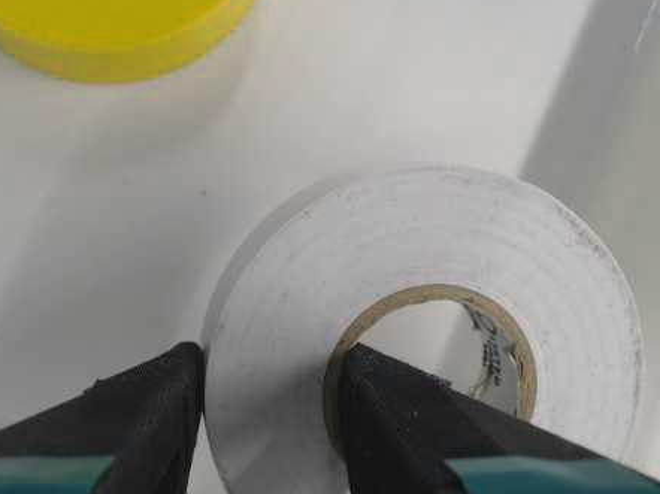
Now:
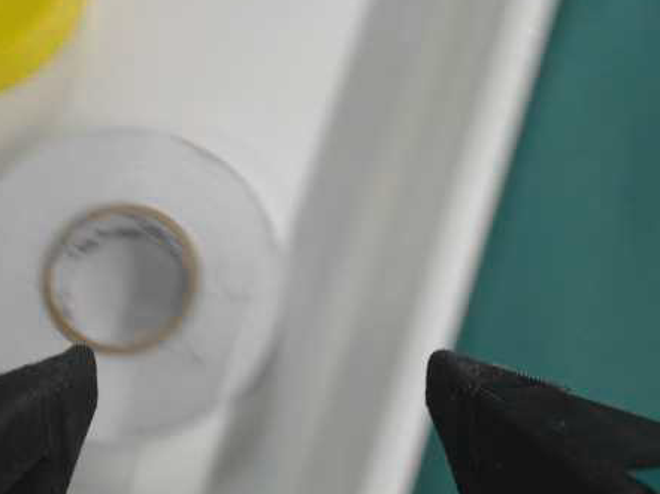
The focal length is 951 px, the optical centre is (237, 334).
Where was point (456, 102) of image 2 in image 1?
out of view
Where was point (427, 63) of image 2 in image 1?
[654, 107]
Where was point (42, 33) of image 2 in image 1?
[217, 19]
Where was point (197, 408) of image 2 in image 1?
hidden
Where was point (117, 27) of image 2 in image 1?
[294, 15]
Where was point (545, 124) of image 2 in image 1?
out of view
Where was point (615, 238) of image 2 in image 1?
out of view
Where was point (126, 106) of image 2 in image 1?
[295, 112]
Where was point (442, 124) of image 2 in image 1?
out of view
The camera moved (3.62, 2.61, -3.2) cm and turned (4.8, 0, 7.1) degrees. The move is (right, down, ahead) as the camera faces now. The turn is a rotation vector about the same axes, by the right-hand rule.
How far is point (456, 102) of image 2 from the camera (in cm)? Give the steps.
Match in image 1: out of view, so can't triangulate
Depth by eye: about 21.9 cm
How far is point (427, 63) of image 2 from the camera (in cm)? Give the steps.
Match in image 1: (654, 107)
Lens distortion: small
With the camera's turn undone = (654, 107) rotated by (-4.8, 0, -7.1) degrees = (621, 141)
Disparity in x = 621 - 427 = 194 px
Pixels from centre = 621 - 237 = 384 px
Depth = (focal length * move right - pixels from centre * move ahead) / disparity = (951 * 3.62 - 384 * (-3.2)) / 194 = (3442.62 - (-1228.8)) / 194 = 4671.42 / 194 = 24.1 cm
